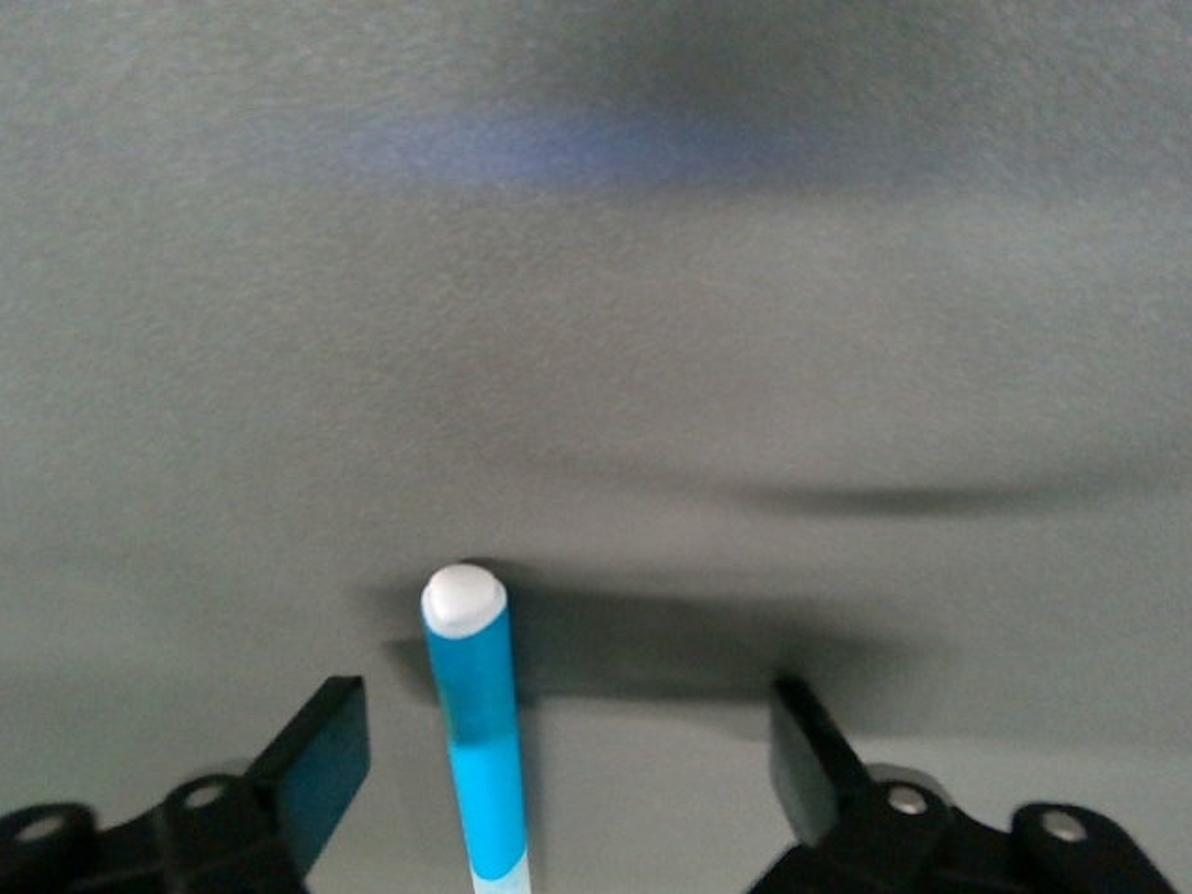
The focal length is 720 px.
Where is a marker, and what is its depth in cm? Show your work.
Location: (472, 727)
Edge pixels: (447, 732), (518, 726)
Size in the image = sqrt((518 - 447)^2 + (732 - 726)^2) = 71 px
Physical size ≈ 1.4 cm
Distance = focal length * physical size / size in the image = 720 * 1.4 / 71 = 14.2 cm
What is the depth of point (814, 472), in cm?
10.8
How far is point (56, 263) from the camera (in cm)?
10.4
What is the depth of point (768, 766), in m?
0.152
